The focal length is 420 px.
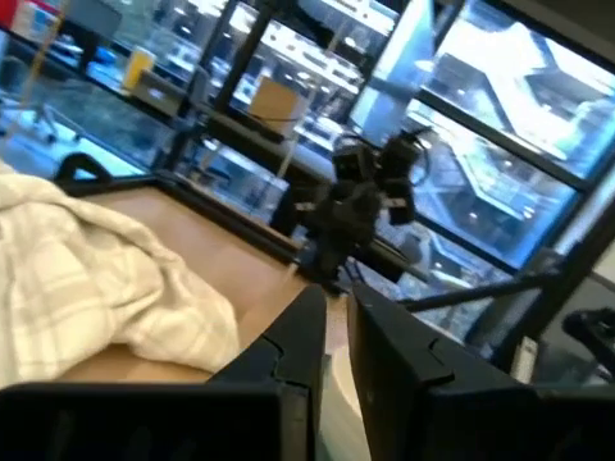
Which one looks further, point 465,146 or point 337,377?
point 465,146

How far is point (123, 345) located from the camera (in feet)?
1.174

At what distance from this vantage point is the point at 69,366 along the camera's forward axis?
0.945 ft

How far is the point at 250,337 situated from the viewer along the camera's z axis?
1.582ft

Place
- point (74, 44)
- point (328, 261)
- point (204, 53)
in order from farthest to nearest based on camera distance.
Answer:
point (204, 53), point (74, 44), point (328, 261)

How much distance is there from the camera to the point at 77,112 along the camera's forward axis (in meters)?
3.405

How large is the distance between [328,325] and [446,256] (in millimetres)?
3056

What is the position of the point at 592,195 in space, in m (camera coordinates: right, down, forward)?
(2.133, -0.263, 3.148)

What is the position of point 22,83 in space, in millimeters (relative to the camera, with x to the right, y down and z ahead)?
(-2129, -1095, 3009)

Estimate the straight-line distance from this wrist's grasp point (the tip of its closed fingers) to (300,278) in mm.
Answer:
644

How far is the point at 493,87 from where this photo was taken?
10.381ft

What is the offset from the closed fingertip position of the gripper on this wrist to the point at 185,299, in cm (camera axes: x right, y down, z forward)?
(-12.5, 4.6, 28.6)

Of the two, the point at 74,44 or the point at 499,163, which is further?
the point at 499,163

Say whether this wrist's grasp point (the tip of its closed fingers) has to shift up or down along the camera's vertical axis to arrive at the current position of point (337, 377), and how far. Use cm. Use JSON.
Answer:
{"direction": "down", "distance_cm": 10.0}

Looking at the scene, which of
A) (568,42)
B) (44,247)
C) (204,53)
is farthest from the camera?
(204,53)

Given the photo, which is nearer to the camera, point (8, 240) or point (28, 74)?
point (8, 240)

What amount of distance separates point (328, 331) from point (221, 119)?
74.3 centimetres

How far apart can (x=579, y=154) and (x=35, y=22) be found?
357.4cm

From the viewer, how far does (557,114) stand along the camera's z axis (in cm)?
314.3

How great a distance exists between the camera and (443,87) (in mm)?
3213

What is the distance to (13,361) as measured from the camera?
10.73 inches

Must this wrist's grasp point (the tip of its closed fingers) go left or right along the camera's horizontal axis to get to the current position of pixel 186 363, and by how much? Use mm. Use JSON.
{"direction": "left", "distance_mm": 116}

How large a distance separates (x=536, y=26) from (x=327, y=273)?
10.053ft

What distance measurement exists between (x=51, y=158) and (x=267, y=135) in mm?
2487

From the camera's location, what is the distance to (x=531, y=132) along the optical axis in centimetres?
319.5

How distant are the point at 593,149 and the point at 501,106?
2.469 feet

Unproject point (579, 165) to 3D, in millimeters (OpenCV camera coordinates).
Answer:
(2068, -491, 3196)
